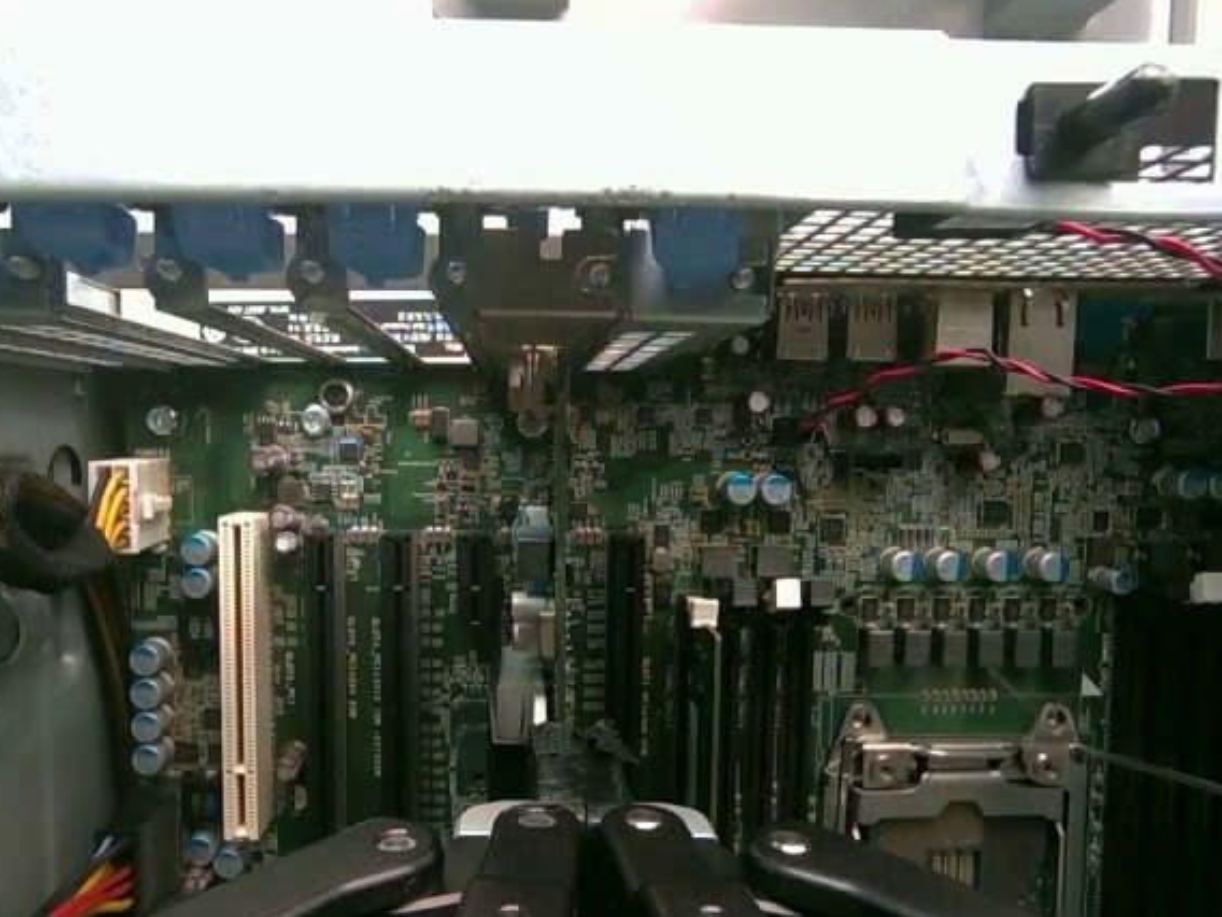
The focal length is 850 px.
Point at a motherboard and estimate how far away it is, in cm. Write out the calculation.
Location: (797, 608)
Edge pixels: (131, 577), (1114, 615)
Apparent span = sqrt((1114 - 131)**2 + (615 - 577)**2) = 984 px
Actual span ~ 27.3 cm
Distance from the camera = focal length * actual span / apparent span = 850 * 27.3 / 984 = 23.6 cm
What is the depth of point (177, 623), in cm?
23.0
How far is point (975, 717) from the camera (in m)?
0.237
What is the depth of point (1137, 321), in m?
0.227
